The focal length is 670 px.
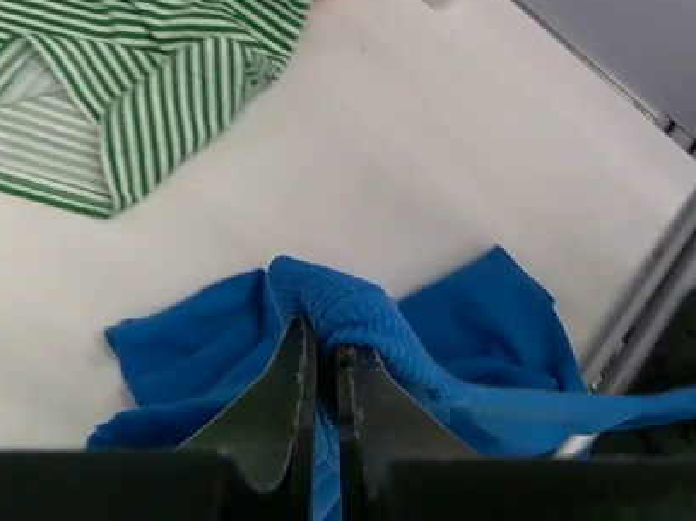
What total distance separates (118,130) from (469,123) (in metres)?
0.285

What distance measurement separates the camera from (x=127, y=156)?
0.447 meters

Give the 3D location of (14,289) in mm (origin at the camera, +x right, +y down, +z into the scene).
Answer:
(-204, 18, 403)

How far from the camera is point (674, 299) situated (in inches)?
21.28

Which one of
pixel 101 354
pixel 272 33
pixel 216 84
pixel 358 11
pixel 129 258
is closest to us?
pixel 101 354

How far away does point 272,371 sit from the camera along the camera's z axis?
111 mm

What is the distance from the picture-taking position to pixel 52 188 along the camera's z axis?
1.433ft

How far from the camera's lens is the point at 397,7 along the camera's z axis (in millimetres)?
600

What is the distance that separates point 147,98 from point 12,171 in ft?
0.330

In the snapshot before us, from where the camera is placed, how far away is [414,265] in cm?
49.1

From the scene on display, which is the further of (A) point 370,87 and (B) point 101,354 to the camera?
(A) point 370,87

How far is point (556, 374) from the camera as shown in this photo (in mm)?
466

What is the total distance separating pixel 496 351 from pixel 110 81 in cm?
33.0

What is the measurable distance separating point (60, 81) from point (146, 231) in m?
0.128

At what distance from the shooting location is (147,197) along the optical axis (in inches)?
17.85

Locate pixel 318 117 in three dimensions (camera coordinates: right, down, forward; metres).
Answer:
(-0.023, -0.113, 0.523)

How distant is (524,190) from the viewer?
552mm

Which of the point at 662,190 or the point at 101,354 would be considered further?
the point at 662,190

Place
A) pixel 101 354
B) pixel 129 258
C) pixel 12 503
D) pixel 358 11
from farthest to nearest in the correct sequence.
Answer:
pixel 358 11, pixel 129 258, pixel 101 354, pixel 12 503

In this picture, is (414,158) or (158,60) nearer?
(158,60)

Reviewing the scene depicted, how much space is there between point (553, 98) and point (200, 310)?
385 millimetres

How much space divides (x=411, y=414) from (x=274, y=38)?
0.480m

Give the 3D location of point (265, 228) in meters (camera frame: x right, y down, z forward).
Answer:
(-0.058, -0.023, 0.469)
